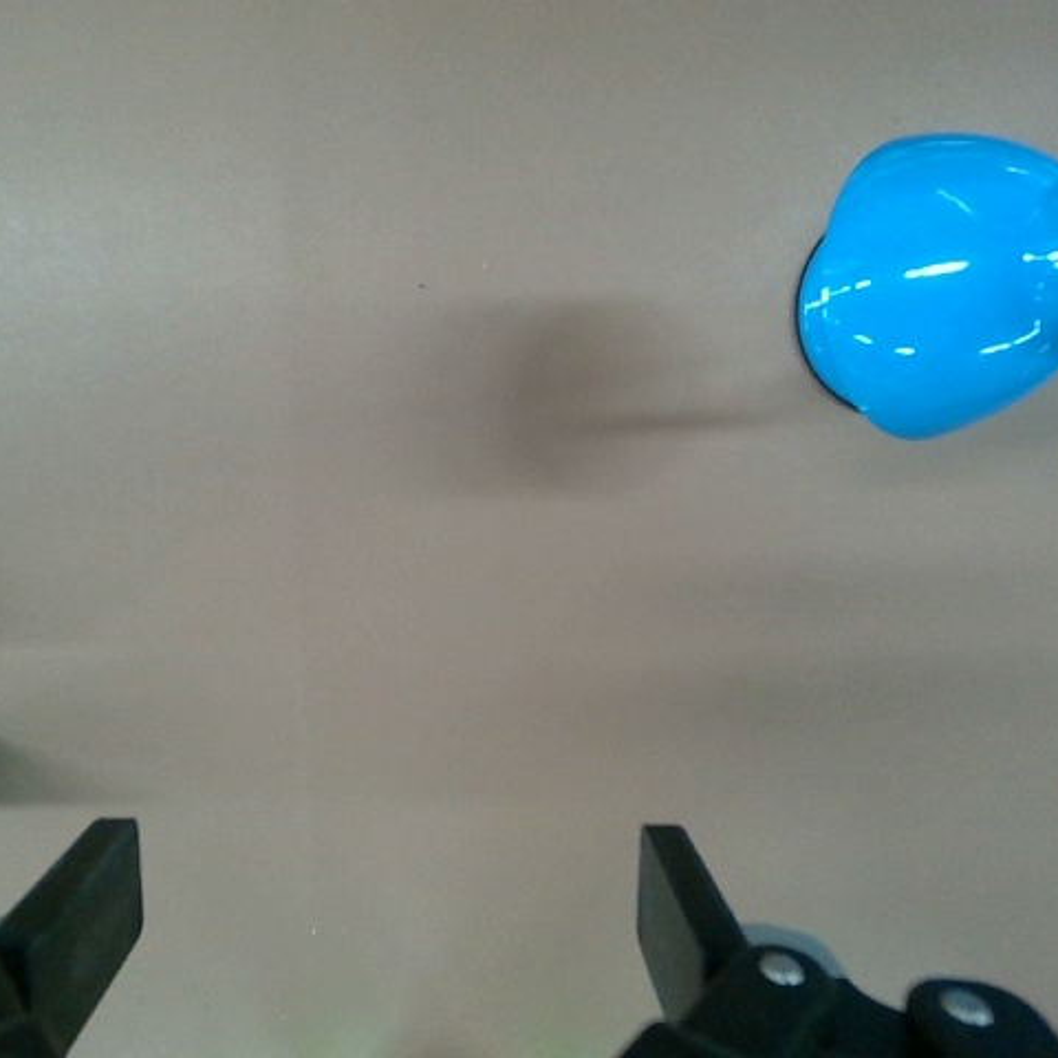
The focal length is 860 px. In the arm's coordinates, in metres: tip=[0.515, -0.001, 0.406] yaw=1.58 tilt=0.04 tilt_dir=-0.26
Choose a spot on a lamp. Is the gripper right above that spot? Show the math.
Lamp: at (944, 287)
Going straight down, the gripper lands at: (438, 524)
Error right in the picture: about 0.195 m
Error up in the picture: about 0.123 m
Picture right, in the arm's axes = (cos(yaw), sin(yaw)) = (cos(1.58), sin(1.58)) = (-0.009, 1.000)
Picture up, in the arm's axes = (-sin(yaw), cos(yaw)) = (-1.000, -0.009)
Move = error right * picture right + error up * picture up = 0.195 * (-0.009, 1.000) + 0.123 * (-1.000, -0.009) = (-0.125, 0.194) m
New position = tip + move = (0.515, -0.001) + (-0.125, 0.194) = (0.390, 0.193) m
Length of the move = sqrt((-0.125)^2 + 0.194^2) = 0.231 m
Lined up (within 0.02 m)? 0.231 >= 0.02, so no
